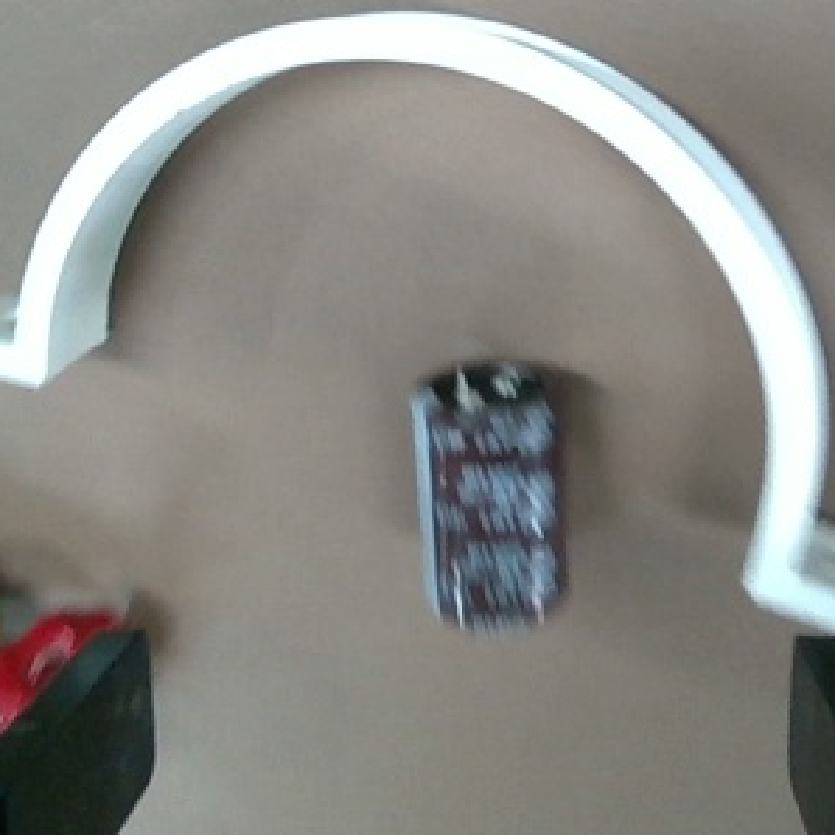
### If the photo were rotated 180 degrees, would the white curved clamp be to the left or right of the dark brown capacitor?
left

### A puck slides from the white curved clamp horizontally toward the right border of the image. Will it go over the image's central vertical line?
no

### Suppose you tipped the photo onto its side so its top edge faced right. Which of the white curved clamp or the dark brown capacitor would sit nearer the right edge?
the dark brown capacitor

